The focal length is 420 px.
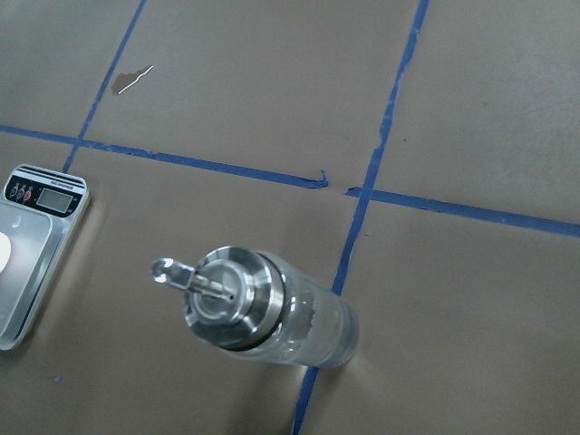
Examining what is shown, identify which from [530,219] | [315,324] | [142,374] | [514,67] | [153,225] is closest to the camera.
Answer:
[315,324]

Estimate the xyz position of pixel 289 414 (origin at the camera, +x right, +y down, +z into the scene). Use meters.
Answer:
(-0.001, 0.161, 0.340)

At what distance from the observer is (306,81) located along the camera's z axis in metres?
0.445

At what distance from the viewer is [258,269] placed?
0.208m

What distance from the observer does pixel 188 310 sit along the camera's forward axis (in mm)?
213

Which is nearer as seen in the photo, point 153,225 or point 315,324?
point 315,324

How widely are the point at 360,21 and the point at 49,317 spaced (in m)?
0.469

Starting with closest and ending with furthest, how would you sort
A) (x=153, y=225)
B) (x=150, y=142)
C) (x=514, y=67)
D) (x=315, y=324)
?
(x=315, y=324)
(x=514, y=67)
(x=153, y=225)
(x=150, y=142)

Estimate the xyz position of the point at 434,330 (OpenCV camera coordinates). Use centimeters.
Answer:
(11.0, 8.8, 32.2)

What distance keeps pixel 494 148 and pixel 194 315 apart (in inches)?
11.10

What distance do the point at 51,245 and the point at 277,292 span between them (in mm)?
358

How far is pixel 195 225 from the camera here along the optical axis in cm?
43.5

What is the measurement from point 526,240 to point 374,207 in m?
0.121

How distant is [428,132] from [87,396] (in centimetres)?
41.3

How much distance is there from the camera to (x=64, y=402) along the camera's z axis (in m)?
0.421

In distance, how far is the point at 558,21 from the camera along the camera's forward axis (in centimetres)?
36.7

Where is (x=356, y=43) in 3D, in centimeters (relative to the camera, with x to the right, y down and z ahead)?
(6.8, -18.1, 43.8)

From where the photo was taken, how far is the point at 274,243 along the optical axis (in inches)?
15.58

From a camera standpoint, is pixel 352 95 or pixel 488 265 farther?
pixel 352 95

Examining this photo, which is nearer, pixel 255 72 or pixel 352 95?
pixel 352 95

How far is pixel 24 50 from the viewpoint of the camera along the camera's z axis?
2.212 ft

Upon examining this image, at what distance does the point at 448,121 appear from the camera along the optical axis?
37.3 centimetres

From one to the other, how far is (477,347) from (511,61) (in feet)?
0.818
